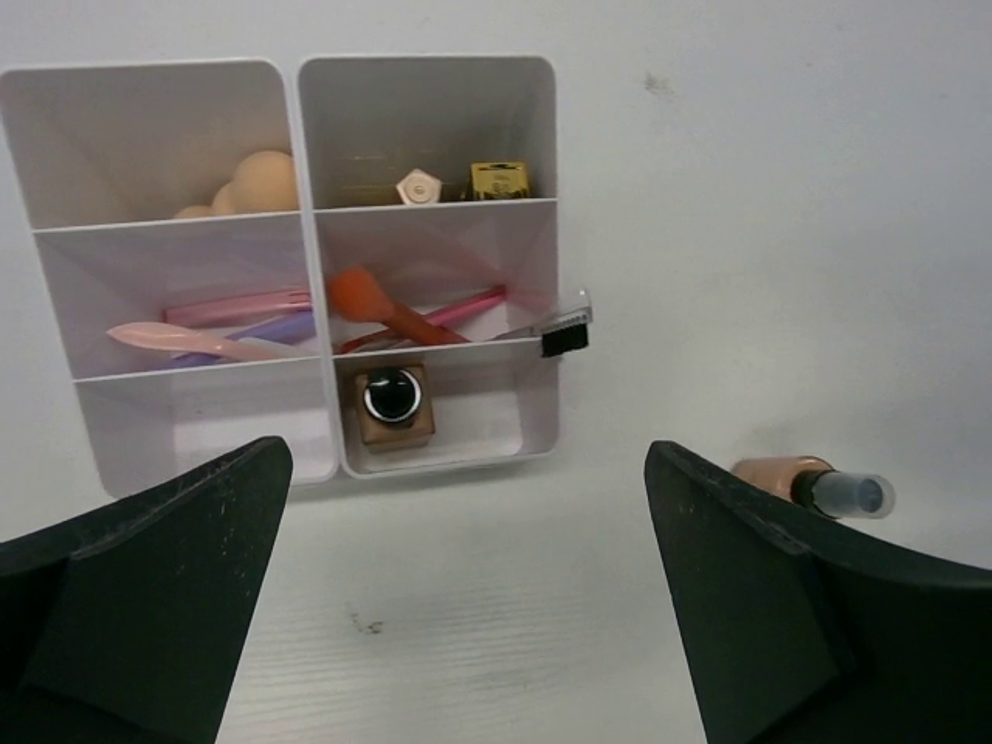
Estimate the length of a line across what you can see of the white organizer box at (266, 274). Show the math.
True span ~ 19.0 cm
Edge pixels: (46, 284), (557, 262)
Apparent span = sqrt((557 - 46)**2 + (284 - 262)**2) = 511 px
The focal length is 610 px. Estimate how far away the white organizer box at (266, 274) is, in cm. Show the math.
Distance = focal length * true span / apparent span = 610 * 19.0 / 511 = 22.7 cm
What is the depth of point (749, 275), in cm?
36.0
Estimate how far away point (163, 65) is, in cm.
20.2
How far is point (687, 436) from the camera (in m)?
0.341
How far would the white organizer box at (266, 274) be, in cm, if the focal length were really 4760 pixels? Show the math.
Distance = focal length * true span / apparent span = 4760 * 19.0 / 511 = 177.0 cm
